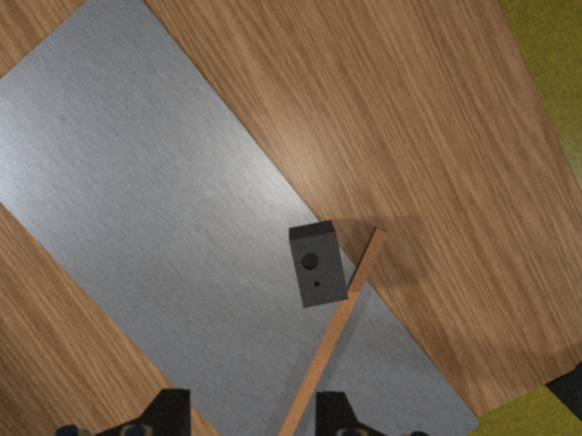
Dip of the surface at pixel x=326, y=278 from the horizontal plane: 0°
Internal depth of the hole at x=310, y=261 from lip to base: 0.9 centimeters
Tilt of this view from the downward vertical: 12°
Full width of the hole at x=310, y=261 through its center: 1.5 centimeters
